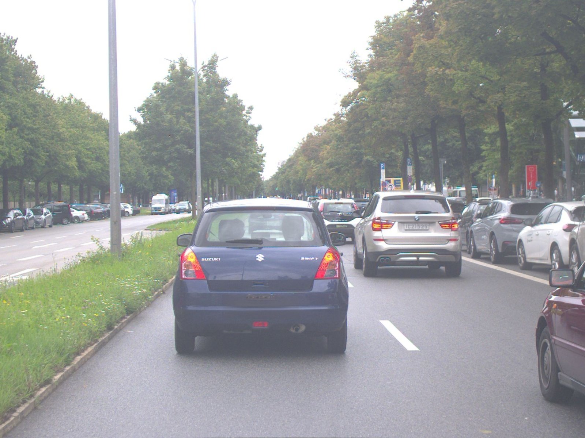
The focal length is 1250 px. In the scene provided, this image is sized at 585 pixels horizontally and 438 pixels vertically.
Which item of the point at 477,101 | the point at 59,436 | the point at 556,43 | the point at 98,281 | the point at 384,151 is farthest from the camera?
the point at 384,151

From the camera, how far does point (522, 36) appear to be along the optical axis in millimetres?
29414

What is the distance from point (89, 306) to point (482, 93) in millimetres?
31169

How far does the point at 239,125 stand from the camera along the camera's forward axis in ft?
239

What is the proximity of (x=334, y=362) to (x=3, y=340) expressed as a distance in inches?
117

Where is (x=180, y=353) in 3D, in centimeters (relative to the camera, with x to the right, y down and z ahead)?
(-102, 121, 1130)

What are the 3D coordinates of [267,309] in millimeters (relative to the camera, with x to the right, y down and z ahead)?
(-221, 793, 11059)

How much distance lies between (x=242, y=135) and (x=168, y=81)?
5.94 m

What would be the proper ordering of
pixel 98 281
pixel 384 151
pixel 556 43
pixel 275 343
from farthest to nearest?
pixel 384 151 > pixel 556 43 > pixel 98 281 > pixel 275 343

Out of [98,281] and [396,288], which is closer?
[98,281]

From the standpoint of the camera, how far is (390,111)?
2398 inches

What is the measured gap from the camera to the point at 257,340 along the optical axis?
37.5ft

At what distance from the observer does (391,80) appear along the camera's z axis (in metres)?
57.6

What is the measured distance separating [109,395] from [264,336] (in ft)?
6.19

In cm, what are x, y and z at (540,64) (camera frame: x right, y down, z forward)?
(634, -392, 3201)

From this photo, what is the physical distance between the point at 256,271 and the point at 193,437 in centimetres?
323

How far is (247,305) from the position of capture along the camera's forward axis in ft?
36.2

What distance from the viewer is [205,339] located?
11142mm

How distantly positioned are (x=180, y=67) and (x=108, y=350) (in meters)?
62.7

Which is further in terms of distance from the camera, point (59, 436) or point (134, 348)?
point (134, 348)

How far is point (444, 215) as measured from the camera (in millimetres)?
22770

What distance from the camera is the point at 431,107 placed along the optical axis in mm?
53702

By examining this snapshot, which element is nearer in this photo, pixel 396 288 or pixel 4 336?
pixel 4 336
